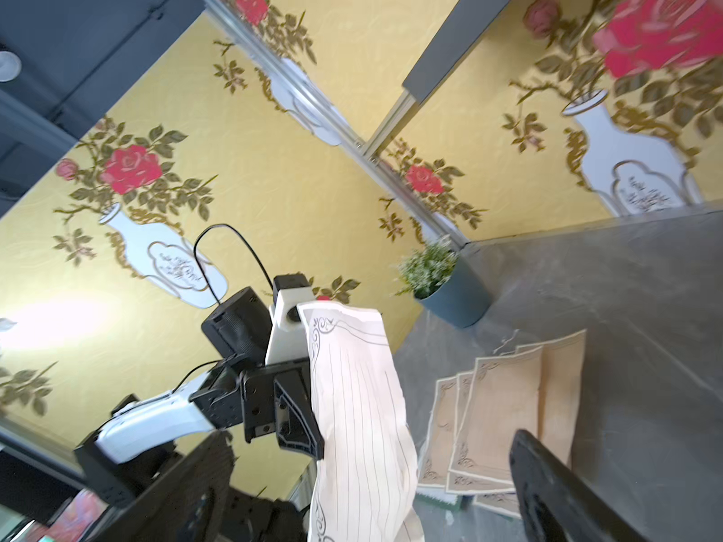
1. How far would I have to move to get from the spot at pixel <474, 187> to the spot at pixel <443, 424> in a straight line?
[A] 19.0 in
[B] 10.4 in
[A]
2. How far would I have to move to get from the spot at pixel <303, 141> to the spot at pixel <676, 459> in a straight line?
[A] 33.4 in
[B] 15.8 in
[A]
3. How far would I have to move to get from the spot at pixel <524, 403> to the spot at pixel <708, 59> in a straight line?
[A] 16.7 in
[B] 9.4 in
[A]
4. Need depth of the spot at pixel <443, 424> from the camera.
[A] 9.8 in
[B] 101.2 in
[C] 21.4 in
[D] 46.5 in
[C]
5. In this picture, how far from the camera is the spot at pixel <524, 403>?
[A] 3.9 in
[B] 1.8 in
[C] 8.1 in
[D] 17.0 in
[D]
